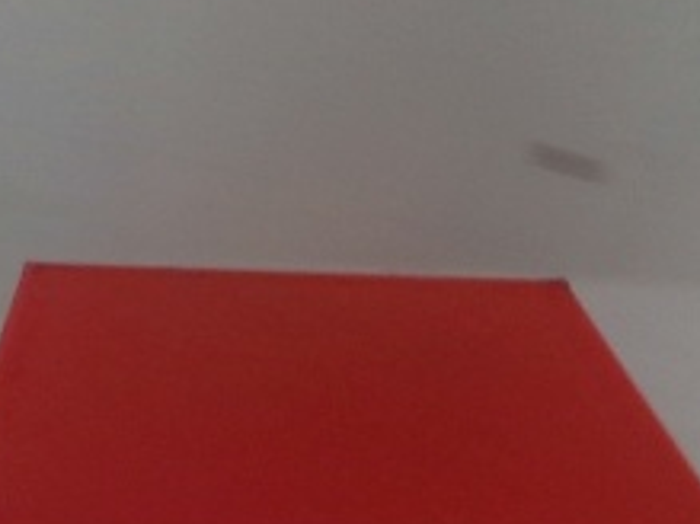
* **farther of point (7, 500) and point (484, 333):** point (484, 333)
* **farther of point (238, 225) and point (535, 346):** point (238, 225)
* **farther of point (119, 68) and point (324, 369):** point (119, 68)
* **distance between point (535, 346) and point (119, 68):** 65 mm
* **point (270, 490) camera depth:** 101 mm
